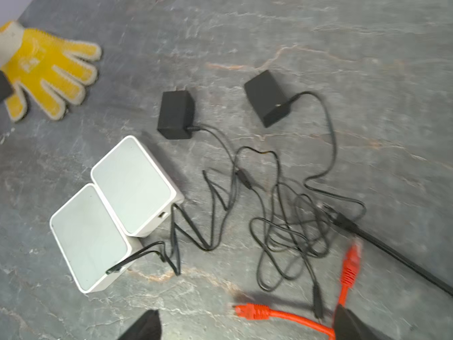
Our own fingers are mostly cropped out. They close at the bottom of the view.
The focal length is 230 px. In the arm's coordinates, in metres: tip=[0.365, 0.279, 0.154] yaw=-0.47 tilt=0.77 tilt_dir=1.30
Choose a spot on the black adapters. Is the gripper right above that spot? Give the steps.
Black adapters: at (176, 115)
Where the gripper would land: (270, 287)
Error right in the image ≈ -0.103 m
Error up in the image ≈ 0.181 m
Image right, in the arm's axes = (cos(yaw), sin(yaw)) = (cos(-0.47), sin(-0.47)) = (0.892, -0.453)
Image up, in the arm's axes = (-sin(yaw), cos(yaw)) = (0.453, 0.892)
Move = error right * image right + error up * image up = -0.103 * (0.892, -0.453) + 0.181 * (0.453, 0.892) = (-0.010, 0.208) m
New position = tip + move = (0.365, 0.279) + (-0.010, 0.208) = (0.355, 0.487) m
Distance to move = sqrt((-0.010)^2 + 0.208^2) = 0.208 m
Lined up (within 0.02 m)? 0.208 >= 0.02, so no
